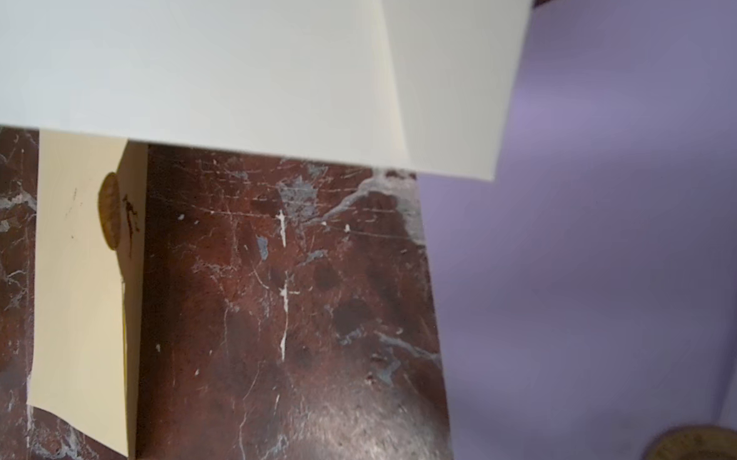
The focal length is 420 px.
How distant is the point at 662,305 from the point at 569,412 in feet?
0.10

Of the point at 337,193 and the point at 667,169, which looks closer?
the point at 667,169

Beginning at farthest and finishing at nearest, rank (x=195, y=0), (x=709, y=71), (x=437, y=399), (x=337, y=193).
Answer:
(x=337, y=193) → (x=437, y=399) → (x=709, y=71) → (x=195, y=0)

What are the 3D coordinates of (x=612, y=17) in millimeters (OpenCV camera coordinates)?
(57, -47, 113)

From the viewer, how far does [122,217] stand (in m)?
0.16

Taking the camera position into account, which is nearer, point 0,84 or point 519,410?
point 0,84

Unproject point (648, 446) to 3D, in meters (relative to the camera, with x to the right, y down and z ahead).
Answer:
(0.063, 0.047, 0.101)

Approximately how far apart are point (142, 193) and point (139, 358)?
0.245 ft

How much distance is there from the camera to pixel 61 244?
0.23 metres

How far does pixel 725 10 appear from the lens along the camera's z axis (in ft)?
0.34

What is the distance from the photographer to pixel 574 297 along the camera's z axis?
0.11 metres

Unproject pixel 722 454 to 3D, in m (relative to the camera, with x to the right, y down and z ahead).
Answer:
(0.074, 0.045, 0.096)

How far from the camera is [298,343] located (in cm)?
14.9

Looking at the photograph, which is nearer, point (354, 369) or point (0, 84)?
point (0, 84)

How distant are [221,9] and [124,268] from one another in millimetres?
126

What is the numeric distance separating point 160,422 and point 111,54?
0.17m

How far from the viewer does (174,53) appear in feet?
0.21

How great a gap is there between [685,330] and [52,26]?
13.2 cm

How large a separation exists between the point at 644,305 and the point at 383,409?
7.4 cm

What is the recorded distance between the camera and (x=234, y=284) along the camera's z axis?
0.16 metres

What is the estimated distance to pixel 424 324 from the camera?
12.8cm

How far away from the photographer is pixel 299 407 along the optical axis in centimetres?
14.6

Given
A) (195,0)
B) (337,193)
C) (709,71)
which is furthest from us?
(337,193)
